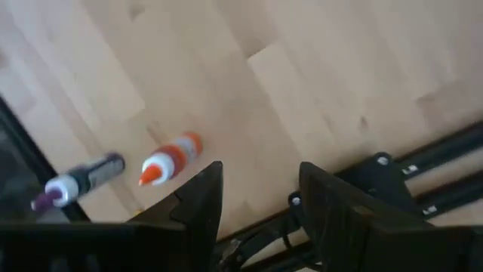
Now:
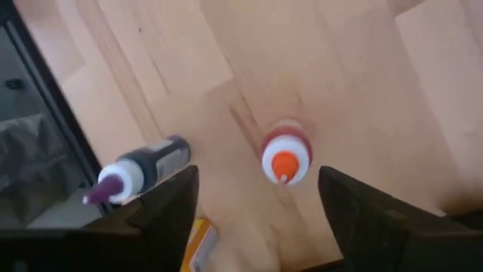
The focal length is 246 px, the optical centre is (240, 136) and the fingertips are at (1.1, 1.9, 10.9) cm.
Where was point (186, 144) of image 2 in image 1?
[118, 157]
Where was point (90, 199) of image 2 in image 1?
[38, 204]
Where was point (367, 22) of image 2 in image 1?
[229, 63]
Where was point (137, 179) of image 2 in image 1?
[72, 188]
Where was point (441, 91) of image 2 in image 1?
[286, 108]
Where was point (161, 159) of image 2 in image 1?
[92, 173]
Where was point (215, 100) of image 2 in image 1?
[135, 124]
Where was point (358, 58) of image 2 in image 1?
[227, 89]
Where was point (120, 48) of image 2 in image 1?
[61, 89]
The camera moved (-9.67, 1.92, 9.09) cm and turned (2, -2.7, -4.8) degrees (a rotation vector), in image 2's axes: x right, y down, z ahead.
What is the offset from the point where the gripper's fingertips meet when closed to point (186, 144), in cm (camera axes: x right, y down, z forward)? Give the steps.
Same point in image 1: (118, 157)
Lens distortion: small
Corrected for the turn = (118, 157) rotated by (-2, 2.7, 4.8) degrees = (130, 155)
Parallax in x = 130 - 186 = -56 px
Pixels from centre = 130 - 240 = -110 px
Depth = (focal length * move right - pixels from centre * move ahead) / parallax = (246 * (-9.67) - (-110) * 9.09) / (-56) = (-2378.82 - (-999.9)) / (-56) = -1378.92 / (-56) = 24.6 cm
Right of the camera = (x - centre x) * depth / focal length = (186 - 240) * 24.6 / 246 = -5.4 cm
Down from the camera = (y - centre y) * depth / focal length = (144 - 136) * 24.6 / 246 = 0.8 cm
Offset = (right, down, depth) - fingertips = (-5.4, 0.8, 24.6) - (1.1, 1.9, 10.9) = (-6.5, -1.1, 13.7) cm
If I closed now, would that point be between the fingertips? no
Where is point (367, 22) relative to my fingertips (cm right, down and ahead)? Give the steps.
Same point in image 1: (229, 63)
Lens distortion: small
Corrected for the turn = (229, 63) rotated by (-2, 2.7, 4.8) degrees = (246, 72)
Parallax in x = 246 - 367 = -121 px
Pixels from centre = 246 - 240 = 6 px
Depth = (focal length * move right - pixels from centre * move ahead) / parallax = (246 * (-9.67) - 6 * 9.09) / (-121) = (-2378.82 - 54.54) / (-121) = -2433.36 / (-121) = 20.1 cm
Right of the camera: about 10.6 cm
Down from the camera: about -9.5 cm
Offset = (right, down, depth) - fingertips = (10.6, -9.5, 20.1) - (1.1, 1.9, 10.9) = (9.5, -11.4, 9.2) cm
If I closed now, would that point be between the fingertips? no
